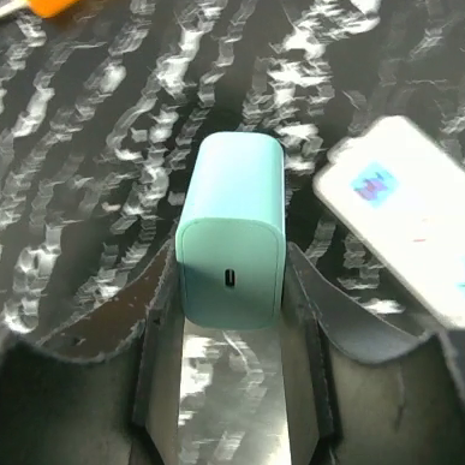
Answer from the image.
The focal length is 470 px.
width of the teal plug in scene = 27 mm
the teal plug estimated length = 60 mm
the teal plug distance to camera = 117 mm
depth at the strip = 323 mm
